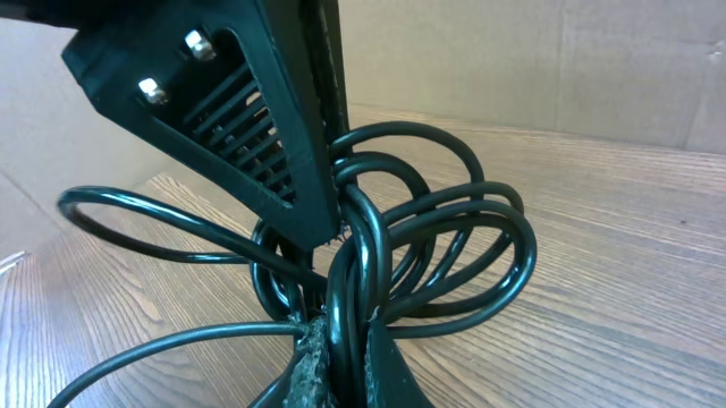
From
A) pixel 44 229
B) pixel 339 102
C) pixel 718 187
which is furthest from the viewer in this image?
pixel 44 229

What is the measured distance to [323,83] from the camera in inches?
4.41

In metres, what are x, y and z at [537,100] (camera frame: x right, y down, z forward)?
(0.255, -0.147, 0.527)

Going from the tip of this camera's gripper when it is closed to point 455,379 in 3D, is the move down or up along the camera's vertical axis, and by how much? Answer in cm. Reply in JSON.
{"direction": "down", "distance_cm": 11.6}

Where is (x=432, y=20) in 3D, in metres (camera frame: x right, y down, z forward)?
(0.113, -0.281, 0.567)

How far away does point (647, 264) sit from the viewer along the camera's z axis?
1.112 ft

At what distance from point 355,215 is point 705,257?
1.260ft

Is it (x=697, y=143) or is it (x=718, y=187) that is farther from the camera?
(x=697, y=143)

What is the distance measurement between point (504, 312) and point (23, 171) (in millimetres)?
867

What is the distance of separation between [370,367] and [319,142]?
58mm

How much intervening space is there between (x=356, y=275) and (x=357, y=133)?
48mm

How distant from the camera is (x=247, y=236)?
559 millimetres

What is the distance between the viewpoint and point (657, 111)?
17.00 inches

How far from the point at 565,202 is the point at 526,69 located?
0.669 ft

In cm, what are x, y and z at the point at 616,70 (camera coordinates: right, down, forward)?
(30.8, -15.8, 43.7)

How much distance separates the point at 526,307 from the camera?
341 millimetres

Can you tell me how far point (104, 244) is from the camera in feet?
2.197

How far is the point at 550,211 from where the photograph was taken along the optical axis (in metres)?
0.423

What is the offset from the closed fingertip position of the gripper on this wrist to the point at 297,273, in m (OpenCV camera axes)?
(-0.019, -0.013, 0.018)

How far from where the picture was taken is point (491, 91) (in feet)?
1.867

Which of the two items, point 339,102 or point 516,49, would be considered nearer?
point 339,102

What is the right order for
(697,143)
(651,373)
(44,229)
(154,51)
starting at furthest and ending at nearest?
(44,229) → (697,143) → (651,373) → (154,51)

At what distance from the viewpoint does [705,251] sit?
333mm

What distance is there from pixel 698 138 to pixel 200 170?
0.541 metres

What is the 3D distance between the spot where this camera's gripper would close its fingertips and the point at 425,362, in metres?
0.267

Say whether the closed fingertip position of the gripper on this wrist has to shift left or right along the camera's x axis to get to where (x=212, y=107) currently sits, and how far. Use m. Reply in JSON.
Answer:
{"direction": "left", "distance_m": 0.041}

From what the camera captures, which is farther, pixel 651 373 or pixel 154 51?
pixel 651 373
